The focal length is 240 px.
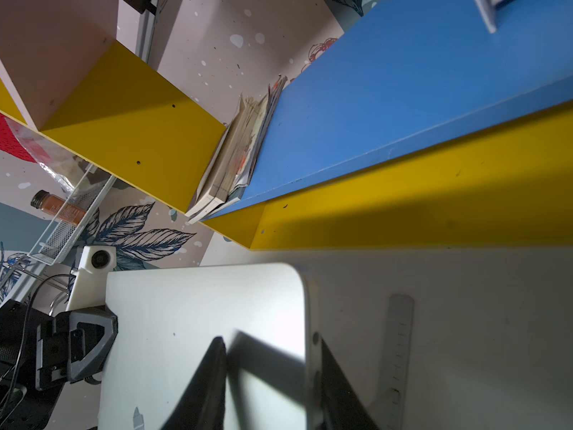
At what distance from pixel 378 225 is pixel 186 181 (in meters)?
0.339

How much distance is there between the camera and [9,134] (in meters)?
0.551

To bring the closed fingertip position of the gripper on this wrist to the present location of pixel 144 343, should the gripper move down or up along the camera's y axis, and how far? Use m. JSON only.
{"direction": "down", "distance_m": 0.039}

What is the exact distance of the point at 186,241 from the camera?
0.802 meters

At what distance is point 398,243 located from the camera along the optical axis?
10.79 inches

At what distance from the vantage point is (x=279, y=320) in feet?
0.256

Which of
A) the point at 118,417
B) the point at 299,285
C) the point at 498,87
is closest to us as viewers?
the point at 299,285

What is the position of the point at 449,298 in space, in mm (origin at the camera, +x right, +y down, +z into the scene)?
(141, 68, 224)

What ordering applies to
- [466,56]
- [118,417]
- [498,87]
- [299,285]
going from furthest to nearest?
[118,417]
[466,56]
[498,87]
[299,285]

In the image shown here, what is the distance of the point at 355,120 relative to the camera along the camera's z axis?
0.193m

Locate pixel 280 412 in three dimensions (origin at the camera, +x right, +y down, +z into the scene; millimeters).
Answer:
(-2, 54, 71)

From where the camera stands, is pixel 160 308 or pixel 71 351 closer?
pixel 160 308

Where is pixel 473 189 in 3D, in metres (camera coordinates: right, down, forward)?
(0.173, -0.023, 0.240)

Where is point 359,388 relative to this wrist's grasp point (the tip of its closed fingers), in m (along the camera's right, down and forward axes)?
(0.077, 0.107, 0.147)

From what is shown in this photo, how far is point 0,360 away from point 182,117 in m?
0.412

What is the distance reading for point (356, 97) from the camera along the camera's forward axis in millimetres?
207

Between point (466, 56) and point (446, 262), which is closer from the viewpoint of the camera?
point (466, 56)

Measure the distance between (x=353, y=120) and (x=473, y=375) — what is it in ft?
0.654

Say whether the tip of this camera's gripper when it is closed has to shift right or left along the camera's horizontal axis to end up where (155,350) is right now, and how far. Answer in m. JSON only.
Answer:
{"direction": "left", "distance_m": 0.080}

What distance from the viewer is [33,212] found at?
1.875ft

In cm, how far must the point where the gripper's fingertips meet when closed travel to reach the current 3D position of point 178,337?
6.4

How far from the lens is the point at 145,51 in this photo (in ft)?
1.950

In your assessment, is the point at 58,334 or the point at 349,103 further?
the point at 58,334

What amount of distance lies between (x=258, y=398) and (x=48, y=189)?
82.2 centimetres

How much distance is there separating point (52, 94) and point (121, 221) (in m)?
0.466

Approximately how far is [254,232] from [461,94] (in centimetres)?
43.9

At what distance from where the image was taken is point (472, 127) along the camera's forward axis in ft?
0.421
